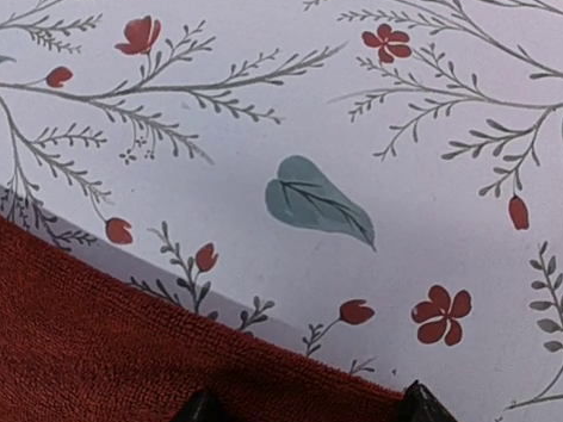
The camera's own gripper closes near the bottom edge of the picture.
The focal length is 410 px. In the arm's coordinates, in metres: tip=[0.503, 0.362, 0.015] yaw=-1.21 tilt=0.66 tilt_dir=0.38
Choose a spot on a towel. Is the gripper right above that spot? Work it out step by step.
Towel: at (57, 367)
Going straight down, the gripper lands at: (310, 404)
Offset right in the image ≈ -0.074 m
Offset up in the image ≈ 0.005 m
Image right, in the arm's axes = (cos(yaw), sin(yaw)) = (cos(-1.21), sin(-1.21)) = (0.353, -0.936)
Image up, in the arm's axes = (-sin(yaw), cos(yaw)) = (0.936, 0.353)
Move = offset right × image right + offset up × image up = -0.074 × (0.353, -0.936) + 0.005 × (0.936, 0.353) = (-0.021, 0.071) m
New position = tip + move = (0.503, 0.362) + (-0.021, 0.071) = (0.482, 0.433) m
Distance to move = √((-0.021)² + 0.071²) = 0.074 m
Lined up (within 0.02 m)? 0.074 ≥ 0.02, so no
